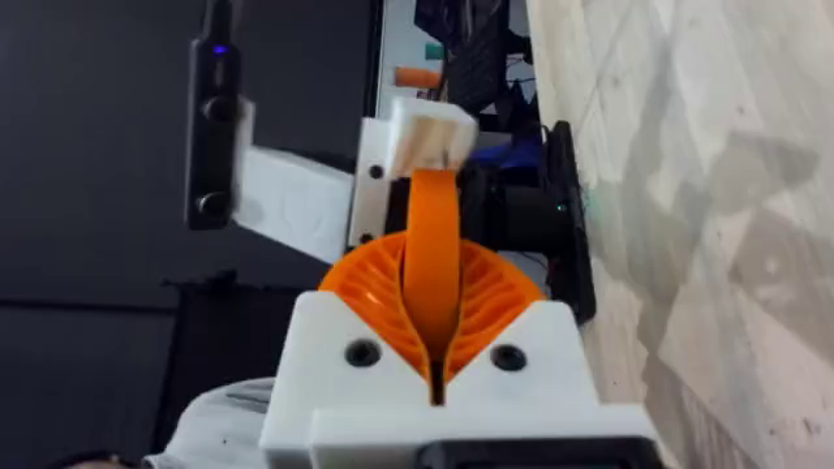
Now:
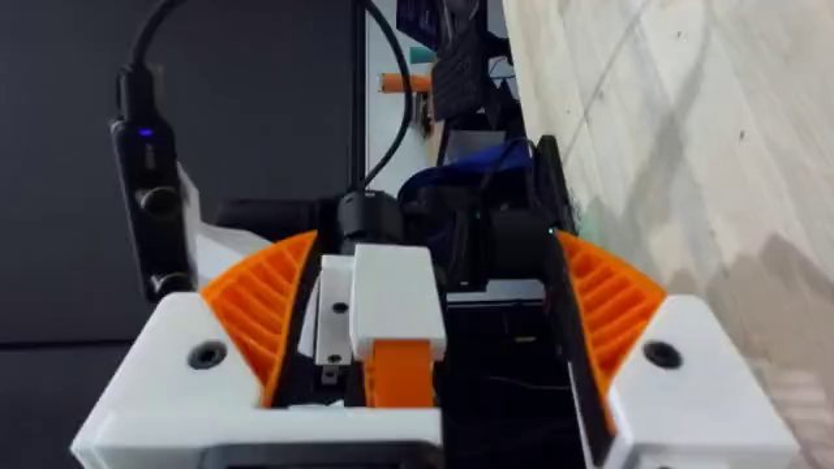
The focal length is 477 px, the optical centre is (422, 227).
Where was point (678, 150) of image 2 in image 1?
[683, 127]
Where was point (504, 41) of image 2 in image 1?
[524, 38]
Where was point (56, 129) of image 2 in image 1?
[71, 98]
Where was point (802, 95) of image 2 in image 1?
[794, 72]
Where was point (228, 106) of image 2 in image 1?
[242, 88]
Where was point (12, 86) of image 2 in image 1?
[30, 52]
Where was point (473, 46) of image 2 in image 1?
[493, 41]
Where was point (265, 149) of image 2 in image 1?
[275, 133]
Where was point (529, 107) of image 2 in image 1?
[546, 96]
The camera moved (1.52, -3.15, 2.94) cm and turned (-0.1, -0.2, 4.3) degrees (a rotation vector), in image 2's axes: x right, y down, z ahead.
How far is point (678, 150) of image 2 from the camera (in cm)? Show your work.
In image 1: (683, 127)
Lens distortion: small
With the camera's turn undone = (683, 127) rotated by (0.1, 0.2, -4.3) degrees = (677, 107)
Shift in y = 107 - 150 = -43 px
Pixels from centre = 107 - 227 = -120 px
Depth = (focal length · move down - pixels from centre · move ahead) / shift = (477 · (-3.15) - (-120) · 2.94) / (-43) = (-1502.55 - (-352.8)) / (-43) = -1149.75 / (-43) = 26.7 cm
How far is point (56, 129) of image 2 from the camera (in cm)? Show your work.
In image 1: (71, 98)
Lens distortion: small
With the camera's turn undone = (71, 98) rotated by (0.1, 0.2, -4.3) degrees = (65, 124)
Shift in x = 65 - 56 = 9 px, too small to triangulate
Estimated depth ≈ 233.0 cm
